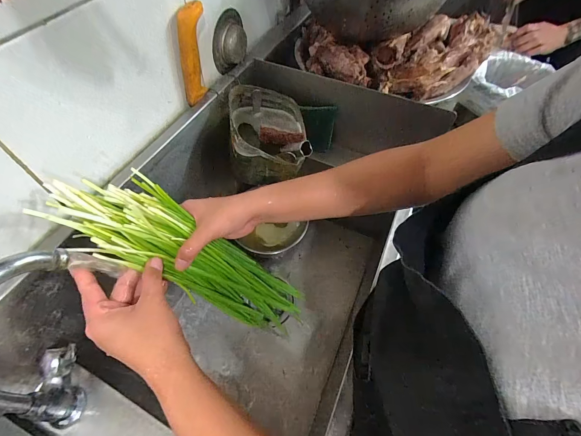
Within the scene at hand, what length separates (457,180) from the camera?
31.5cm

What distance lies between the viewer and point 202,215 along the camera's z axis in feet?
1.156

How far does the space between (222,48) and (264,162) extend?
222 mm

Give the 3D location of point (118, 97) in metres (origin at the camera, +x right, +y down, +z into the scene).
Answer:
(-0.220, -0.155, 0.364)

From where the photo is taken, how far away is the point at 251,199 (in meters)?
0.360

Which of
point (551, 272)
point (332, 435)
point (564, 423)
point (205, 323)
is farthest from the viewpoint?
point (205, 323)

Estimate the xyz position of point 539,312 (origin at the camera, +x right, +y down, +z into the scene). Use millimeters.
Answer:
(140, 53, 174)

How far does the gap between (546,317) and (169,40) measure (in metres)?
0.490

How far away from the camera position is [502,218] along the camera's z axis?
0.211 meters

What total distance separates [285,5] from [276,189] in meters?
0.532

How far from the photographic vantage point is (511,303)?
0.621 ft

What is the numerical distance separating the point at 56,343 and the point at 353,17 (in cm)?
65.6

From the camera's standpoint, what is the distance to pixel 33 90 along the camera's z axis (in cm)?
28.0

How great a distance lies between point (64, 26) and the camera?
0.900ft

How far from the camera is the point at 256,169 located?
0.539 metres

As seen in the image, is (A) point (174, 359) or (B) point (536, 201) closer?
(B) point (536, 201)

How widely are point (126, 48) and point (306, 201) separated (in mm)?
292

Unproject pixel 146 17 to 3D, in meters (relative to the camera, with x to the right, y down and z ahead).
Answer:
(-0.180, -0.252, 0.353)

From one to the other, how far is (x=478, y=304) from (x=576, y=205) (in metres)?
0.083

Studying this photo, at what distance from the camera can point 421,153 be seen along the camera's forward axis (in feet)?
1.121

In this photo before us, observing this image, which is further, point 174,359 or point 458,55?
point 458,55

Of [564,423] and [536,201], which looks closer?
[564,423]

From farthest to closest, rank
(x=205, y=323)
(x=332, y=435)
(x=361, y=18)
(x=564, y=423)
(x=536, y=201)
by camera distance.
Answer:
(x=205, y=323)
(x=361, y=18)
(x=332, y=435)
(x=536, y=201)
(x=564, y=423)
